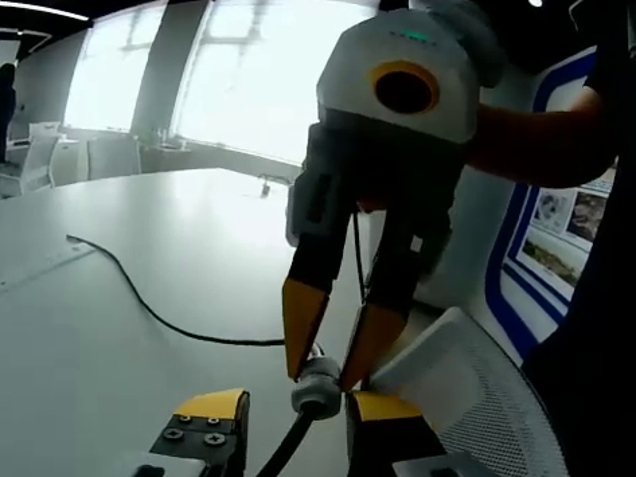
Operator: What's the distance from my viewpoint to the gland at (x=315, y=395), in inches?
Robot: around 4.3 inches
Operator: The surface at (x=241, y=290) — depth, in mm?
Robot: around 517 millimetres
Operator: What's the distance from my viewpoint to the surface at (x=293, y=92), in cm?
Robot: around 234.3 centimetres
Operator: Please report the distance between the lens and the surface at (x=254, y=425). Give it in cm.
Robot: around 25.3 centimetres
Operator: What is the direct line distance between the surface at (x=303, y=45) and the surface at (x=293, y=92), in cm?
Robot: around 50.7 centimetres
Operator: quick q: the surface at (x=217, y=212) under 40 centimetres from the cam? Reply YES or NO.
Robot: NO
